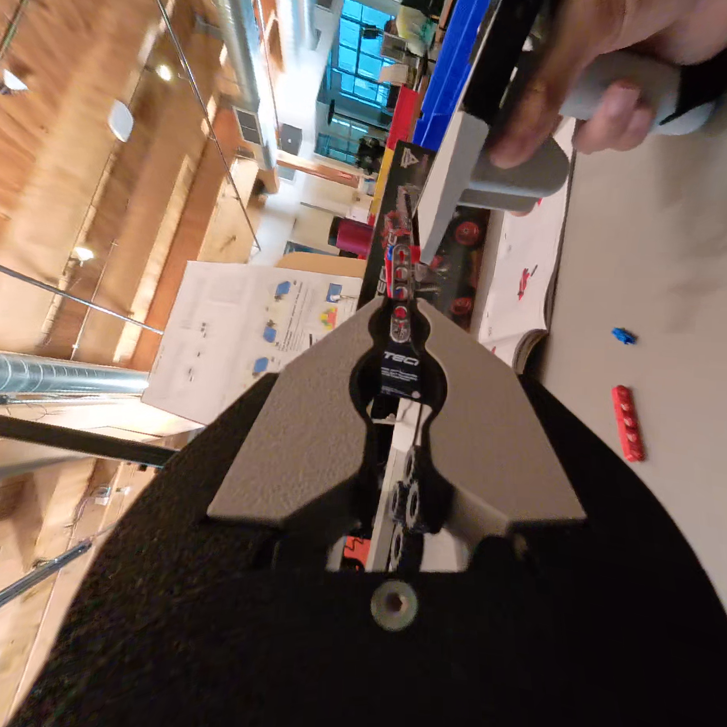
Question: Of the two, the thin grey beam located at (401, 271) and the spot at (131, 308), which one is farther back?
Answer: The spot at (131, 308)

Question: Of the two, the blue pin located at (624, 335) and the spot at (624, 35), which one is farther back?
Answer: The blue pin located at (624, 335)

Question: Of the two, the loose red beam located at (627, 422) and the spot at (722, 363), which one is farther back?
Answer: The loose red beam located at (627, 422)

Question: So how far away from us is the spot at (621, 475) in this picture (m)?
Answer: 0.07 meters

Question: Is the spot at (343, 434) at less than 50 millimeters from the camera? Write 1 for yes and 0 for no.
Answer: 0

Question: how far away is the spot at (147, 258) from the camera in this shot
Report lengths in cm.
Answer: 439 centimeters

